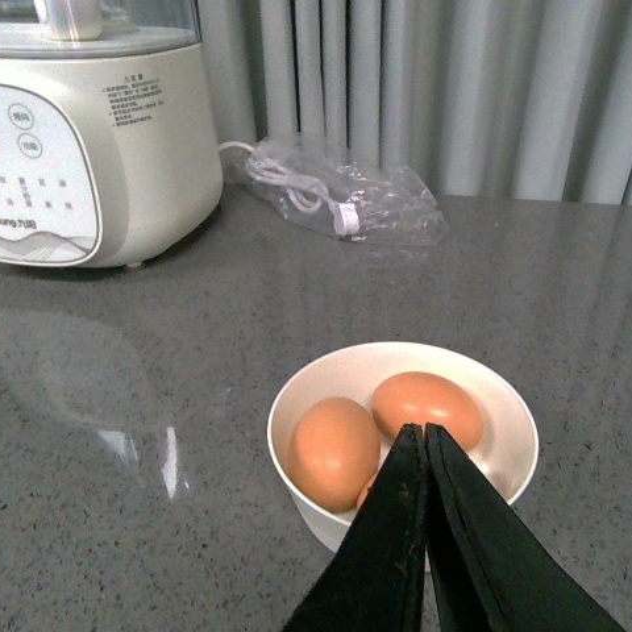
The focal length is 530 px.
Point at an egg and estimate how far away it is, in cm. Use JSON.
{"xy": [421, 398], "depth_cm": 25.4}
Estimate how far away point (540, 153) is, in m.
0.608
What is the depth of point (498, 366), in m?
0.346
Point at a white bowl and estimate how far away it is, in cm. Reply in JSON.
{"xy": [350, 371], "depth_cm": 27.6}
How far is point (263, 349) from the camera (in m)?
0.357
